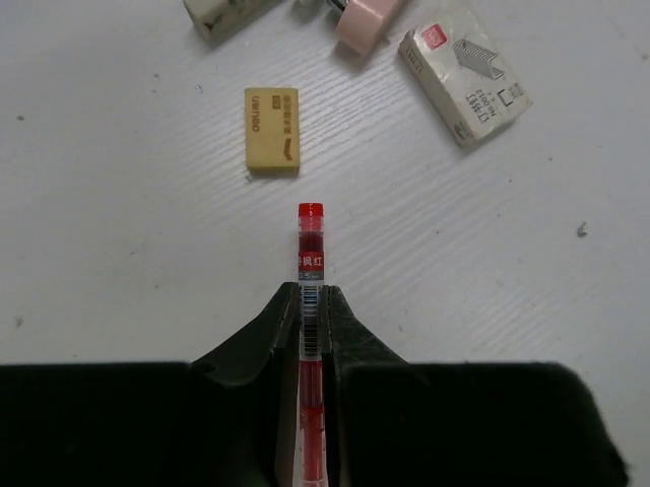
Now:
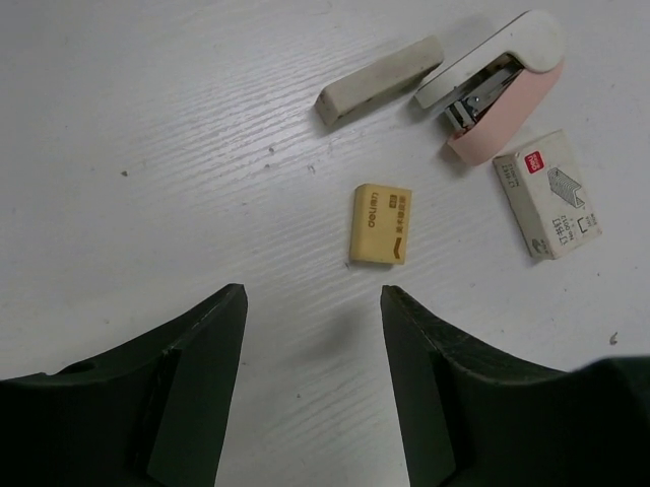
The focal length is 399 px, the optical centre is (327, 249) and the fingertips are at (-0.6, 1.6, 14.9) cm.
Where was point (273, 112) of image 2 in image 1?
[155, 40]
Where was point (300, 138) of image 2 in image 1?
[185, 61]
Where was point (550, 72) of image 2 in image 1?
out of view
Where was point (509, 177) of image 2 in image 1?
[414, 61]
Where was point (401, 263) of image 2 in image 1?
[297, 165]
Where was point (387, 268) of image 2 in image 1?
[292, 176]
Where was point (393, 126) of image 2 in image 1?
[281, 32]
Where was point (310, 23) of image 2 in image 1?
out of view
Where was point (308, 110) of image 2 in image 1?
[189, 33]
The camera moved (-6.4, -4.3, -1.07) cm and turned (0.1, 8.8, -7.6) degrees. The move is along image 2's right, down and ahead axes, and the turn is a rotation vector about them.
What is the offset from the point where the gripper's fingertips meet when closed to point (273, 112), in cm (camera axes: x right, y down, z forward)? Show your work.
Same point in image 1: (155, 40)
Lens distortion: small
Corrected for the turn = (155, 40) rotated by (-0.1, -8.8, 7.6) degrees = (110, -2)
Disparity in x = 110 - 273 = -163 px
Pixels from centre = 110 - 327 = -217 px
Depth = (focal length * move right - pixels from centre * move ahead) / disparity = (399 * (-6.4) - (-217) * (-1.07)) / (-163) = (-2553.6 - 232.19) / (-163) = -2785.79 / (-163) = 17.1 cm
Right of the camera = (x - centre x) * depth / focal length = (273 - 327) * 17.1 / 399 = -2.3 cm
Down from the camera = (y - centre y) * depth / focal length = (112 - 249) * 17.1 / 399 = -5.9 cm
Offset = (right, down, depth) - fingertips = (-2.3, -5.9, 17.1) - (-0.6, 1.6, 14.9) = (-1.7, -7.5, 2.2) cm
Is that point where the fingertips would close? no
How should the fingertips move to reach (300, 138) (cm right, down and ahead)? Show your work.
Same point in image 1: (185, 61)
Lens distortion: small
Corrected for the turn = (185, 61) rotated by (-0.1, -8.8, 7.6) degrees = (140, 27)
Disparity in x = 140 - 300 = -160 px
Pixels from centre = 140 - 327 = -187 px
Depth = (focal length * move right - pixels from centre * move ahead) / disparity = (399 * (-6.4) - (-187) * (-1.07)) / (-160) = (-2553.6 - 200.09) / (-160) = -2753.69 / (-160) = 17.2 cm
Right of the camera = (x - centre x) * depth / focal length = (300 - 327) * 17.2 / 399 = -1.2 cm
Down from the camera = (y - centre y) * depth / focal length = (138 - 249) * 17.2 / 399 = -4.8 cm
Offset = (right, down, depth) - fingertips = (-1.2, -4.8, 17.2) - (-0.6, 1.6, 14.9) = (-0.6, -6.4, 2.3) cm
Is that point where the fingertips would close? no
